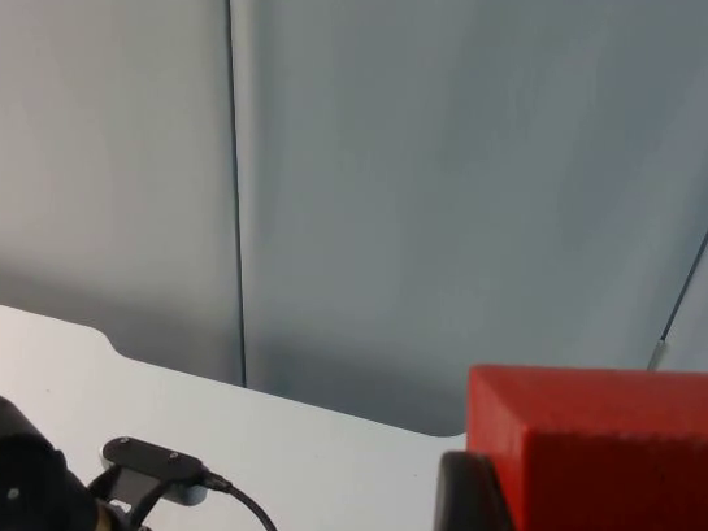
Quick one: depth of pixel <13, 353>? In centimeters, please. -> 82.7 cm
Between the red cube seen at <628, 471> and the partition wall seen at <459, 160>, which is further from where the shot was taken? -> The partition wall
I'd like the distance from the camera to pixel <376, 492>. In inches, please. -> 28.1 in
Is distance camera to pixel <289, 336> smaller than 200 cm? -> Yes
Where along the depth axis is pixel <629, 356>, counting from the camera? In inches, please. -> 28.3 in
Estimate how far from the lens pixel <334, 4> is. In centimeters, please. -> 61.7 cm
